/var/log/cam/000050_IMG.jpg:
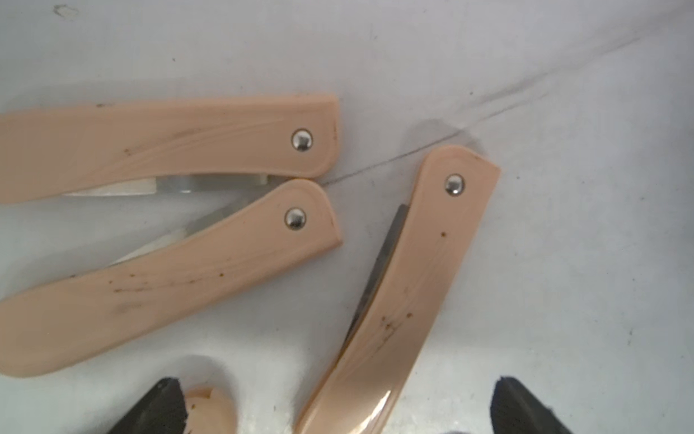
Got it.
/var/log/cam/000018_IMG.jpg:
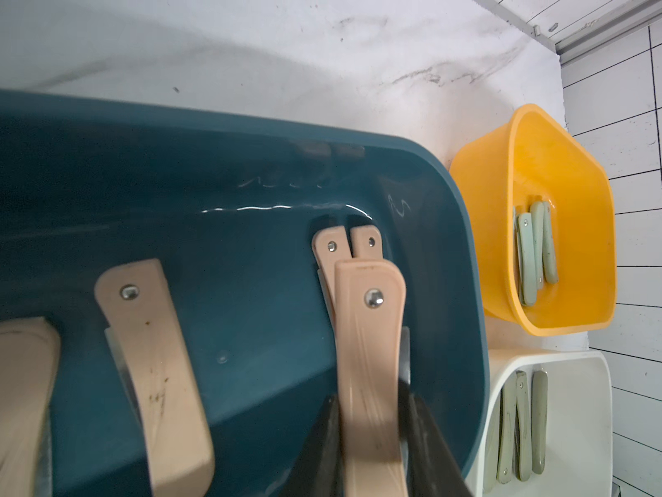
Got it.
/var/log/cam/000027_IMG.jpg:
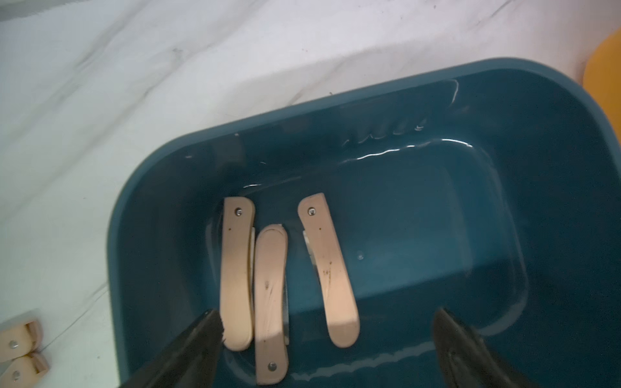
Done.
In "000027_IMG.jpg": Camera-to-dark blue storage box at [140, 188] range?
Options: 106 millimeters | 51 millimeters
106 millimeters
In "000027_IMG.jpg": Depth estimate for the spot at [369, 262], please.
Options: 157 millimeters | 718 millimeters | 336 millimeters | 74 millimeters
157 millimeters
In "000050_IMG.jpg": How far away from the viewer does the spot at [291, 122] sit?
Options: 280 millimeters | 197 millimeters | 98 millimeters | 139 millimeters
98 millimeters
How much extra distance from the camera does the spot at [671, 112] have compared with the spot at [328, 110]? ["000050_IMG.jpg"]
21 millimeters
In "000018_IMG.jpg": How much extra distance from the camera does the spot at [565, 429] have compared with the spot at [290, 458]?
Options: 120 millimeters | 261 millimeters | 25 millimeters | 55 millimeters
120 millimeters
